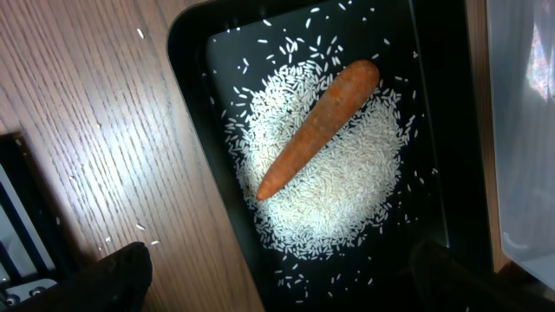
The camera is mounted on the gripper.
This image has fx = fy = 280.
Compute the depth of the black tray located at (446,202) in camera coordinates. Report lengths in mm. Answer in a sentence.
In this image, the depth of the black tray located at (446,202) is roughly 251 mm.
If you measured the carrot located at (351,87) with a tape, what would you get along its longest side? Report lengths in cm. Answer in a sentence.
The longest measurement of the carrot located at (351,87) is around 12.9 cm.
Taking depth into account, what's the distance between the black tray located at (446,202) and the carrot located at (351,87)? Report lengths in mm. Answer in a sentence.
The real-world distance between the black tray located at (446,202) and the carrot located at (351,87) is approximately 145 mm.
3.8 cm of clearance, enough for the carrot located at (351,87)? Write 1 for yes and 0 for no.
1
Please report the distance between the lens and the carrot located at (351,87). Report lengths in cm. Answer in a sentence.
The carrot located at (351,87) sits 19.4 cm from the camera.
